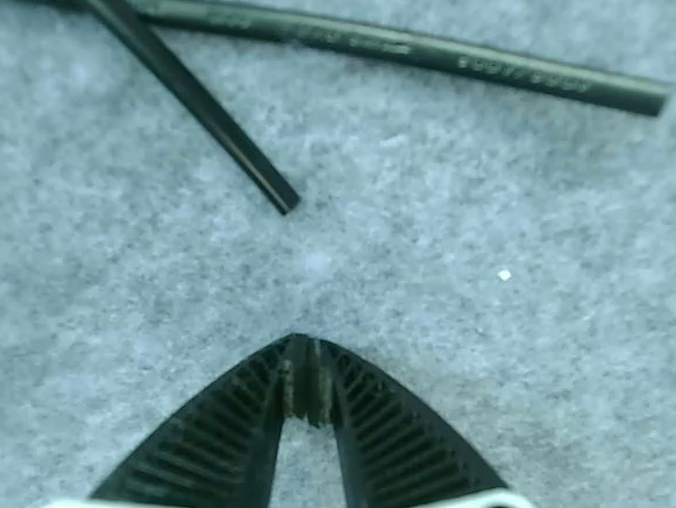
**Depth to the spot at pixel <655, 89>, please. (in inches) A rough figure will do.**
The spot at pixel <655, 89> sits about 3 inches away.

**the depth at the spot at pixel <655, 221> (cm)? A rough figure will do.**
It's roughly 10 centimetres from the lens.

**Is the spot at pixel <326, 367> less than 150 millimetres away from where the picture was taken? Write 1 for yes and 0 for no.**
1

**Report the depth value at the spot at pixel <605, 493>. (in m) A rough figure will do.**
The spot at pixel <605, 493> sits about 0.13 metres away.

